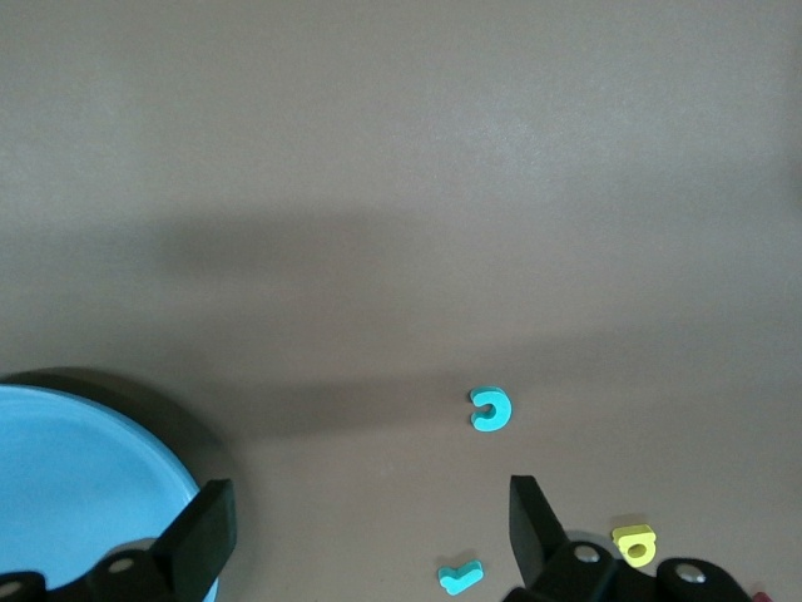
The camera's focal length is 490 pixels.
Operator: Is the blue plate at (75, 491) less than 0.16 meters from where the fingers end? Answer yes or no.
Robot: no
